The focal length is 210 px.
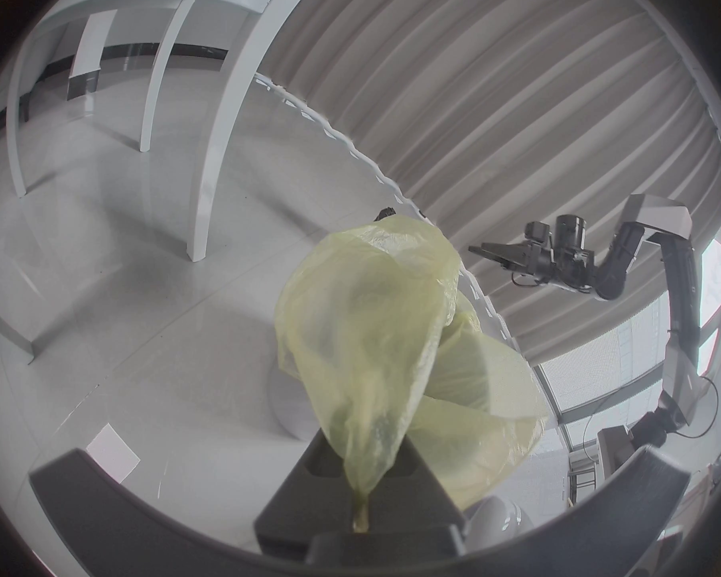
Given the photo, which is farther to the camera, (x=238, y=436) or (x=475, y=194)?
(x=475, y=194)

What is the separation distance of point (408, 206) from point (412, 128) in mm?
454

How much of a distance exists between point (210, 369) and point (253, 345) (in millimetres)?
78

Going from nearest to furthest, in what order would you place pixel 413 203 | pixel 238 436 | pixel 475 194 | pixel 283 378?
pixel 238 436 < pixel 283 378 < pixel 475 194 < pixel 413 203

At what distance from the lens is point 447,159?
0.965 metres

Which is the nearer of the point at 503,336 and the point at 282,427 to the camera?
the point at 282,427

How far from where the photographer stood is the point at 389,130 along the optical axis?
1009 mm

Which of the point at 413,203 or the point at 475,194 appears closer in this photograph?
the point at 475,194

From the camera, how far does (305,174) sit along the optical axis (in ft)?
2.175

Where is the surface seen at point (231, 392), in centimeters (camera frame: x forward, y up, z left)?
(25.1, -15.2, 18.8)

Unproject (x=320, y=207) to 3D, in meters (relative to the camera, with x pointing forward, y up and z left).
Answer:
(0.612, 0.251, 0.124)

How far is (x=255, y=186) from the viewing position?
482mm

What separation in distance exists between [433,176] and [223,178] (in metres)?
1.064

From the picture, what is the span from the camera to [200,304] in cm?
28.1

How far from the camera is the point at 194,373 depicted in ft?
0.752

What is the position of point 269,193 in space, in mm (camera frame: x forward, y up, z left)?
(502, 256, 245)

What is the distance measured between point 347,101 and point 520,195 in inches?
44.12

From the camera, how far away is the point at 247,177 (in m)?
0.475

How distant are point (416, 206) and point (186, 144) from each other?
1187 mm

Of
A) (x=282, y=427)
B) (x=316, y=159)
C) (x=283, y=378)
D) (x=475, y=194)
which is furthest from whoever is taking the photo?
(x=475, y=194)

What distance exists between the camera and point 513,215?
987 mm

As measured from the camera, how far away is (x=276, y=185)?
0.534m

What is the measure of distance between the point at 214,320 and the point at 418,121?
4.233 feet
